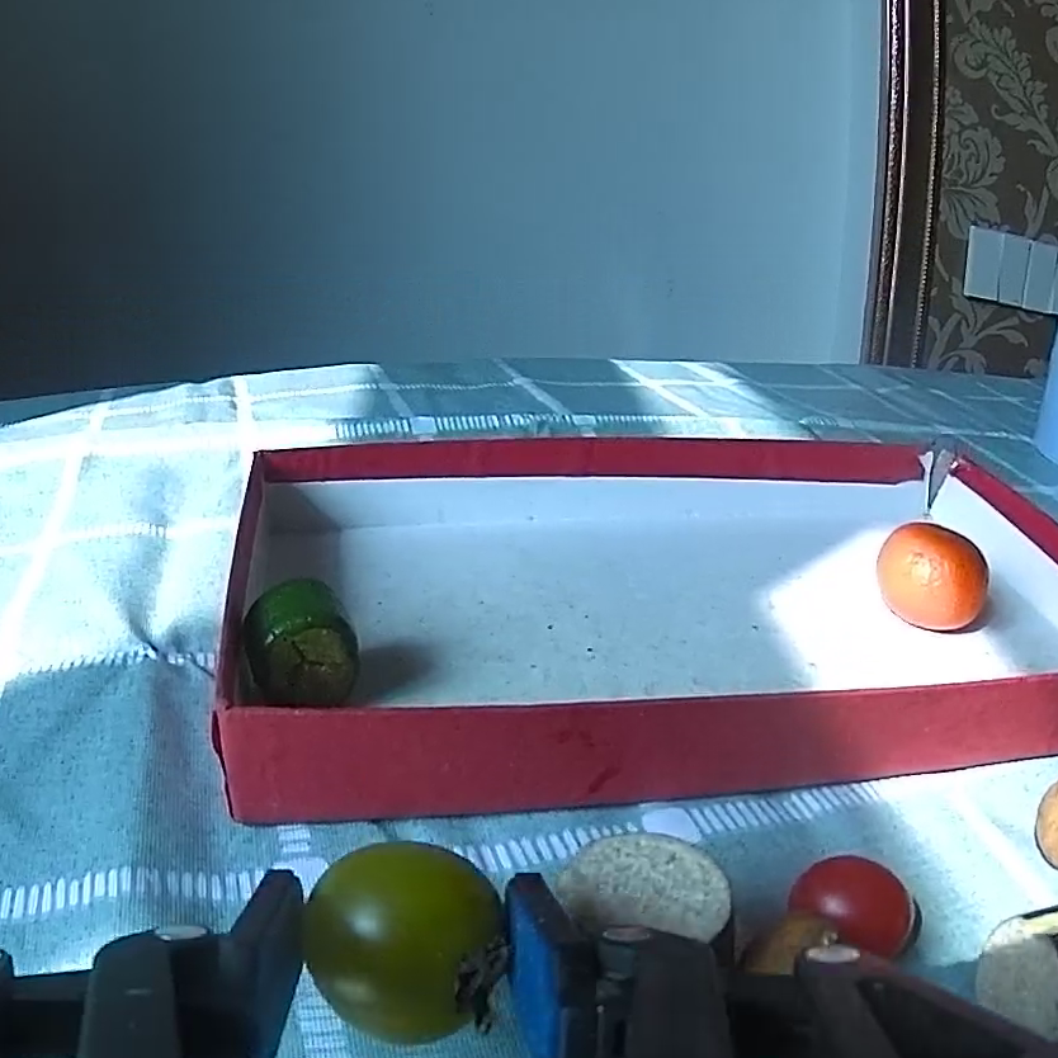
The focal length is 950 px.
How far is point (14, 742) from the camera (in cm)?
25.3
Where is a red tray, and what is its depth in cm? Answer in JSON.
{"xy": [585, 622], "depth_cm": 30.9}
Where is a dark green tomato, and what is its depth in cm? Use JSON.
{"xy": [395, 920], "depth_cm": 13.4}
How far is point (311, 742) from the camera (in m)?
0.210
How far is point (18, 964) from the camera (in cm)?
18.4
